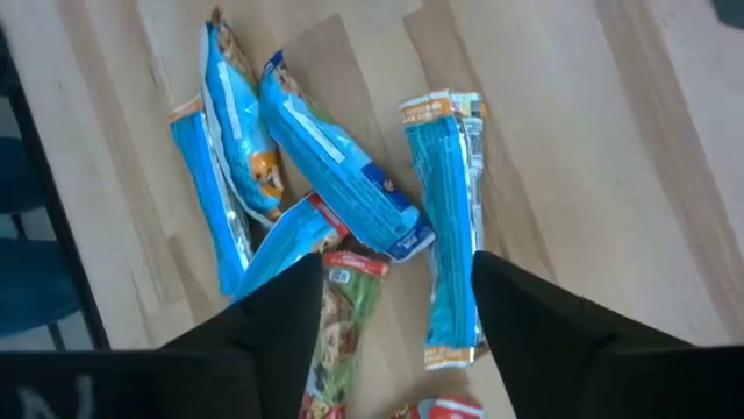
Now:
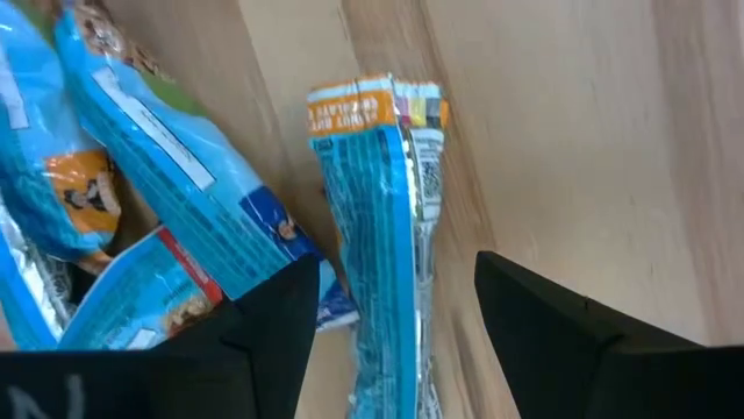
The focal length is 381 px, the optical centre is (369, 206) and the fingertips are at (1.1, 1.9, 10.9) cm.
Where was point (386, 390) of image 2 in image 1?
[455, 280]
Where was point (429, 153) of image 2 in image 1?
[473, 129]
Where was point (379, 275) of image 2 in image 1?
[447, 203]
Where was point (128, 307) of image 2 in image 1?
[292, 240]
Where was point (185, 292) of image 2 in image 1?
[325, 230]
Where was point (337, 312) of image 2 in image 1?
[422, 238]
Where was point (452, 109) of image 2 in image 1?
[487, 106]
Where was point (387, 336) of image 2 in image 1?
[454, 242]
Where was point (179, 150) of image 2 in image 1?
[326, 142]
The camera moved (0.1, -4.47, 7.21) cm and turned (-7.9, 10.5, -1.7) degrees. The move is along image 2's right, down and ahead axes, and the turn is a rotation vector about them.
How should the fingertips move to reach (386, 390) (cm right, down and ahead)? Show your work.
In image 1: (455, 280)
Lens distortion: small
Without the rotation = (455, 280) rotated by (7.9, -10.5, 1.7) degrees = (381, 227)
Disparity in y = 227 - 390 = -163 px
Pixels from centre = 227 - 206 = 21 px
Depth = (focal length × move down - pixels from centre × move ahead) / disparity = (381 × (-4.47) - 21 × 7.21) / (-163) = (-1703.07 - 151.41) / (-163) = -1854.48 / (-163) = 11.4 cm
Right of the camera = (x - centre x) × depth / focal length = (386 - 369) × 11.4 / 381 = 0.5 cm
Down from the camera = (y - centre y) × depth / focal length = (390 - 206) × 11.4 / 381 = 5.5 cm
From the fingertips = (right, down, depth) - fingertips = (0.5, 5.5, 11.4) - (1.1, 1.9, 10.9) = (-0.6, 3.6, 0.5) cm
Between the fingers? no
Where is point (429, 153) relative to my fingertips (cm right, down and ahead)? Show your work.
In image 1: (473, 129)
Lens distortion: small
Without the rotation = (473, 129) rotated by (7.9, -10.5, 1.7) degrees = (406, 78)
Disparity in y = 78 - 153 = -75 px
Pixels from centre = 78 - 206 = -128 px
Depth = (focal length × move down - pixels from centre × move ahead) / disparity = (381 × (-4.47) - (-128) × 7.21) / (-75) = (-1703.07 - (-922.88)) / (-75) = -780.19 / (-75) = 10.4 cm
Right of the camera = (x - centre x) × depth / focal length = (429 - 369) × 10.4 / 381 = 1.6 cm
Down from the camera = (y - centre y) × depth / focal length = (153 - 206) × 10.4 / 381 = -1.4 cm
From the fingertips = (right, down, depth) - fingertips = (1.6, -1.4, 10.4) - (1.1, 1.9, 10.9) = (0.5, -3.3, -0.5) cm
Between the fingers? no
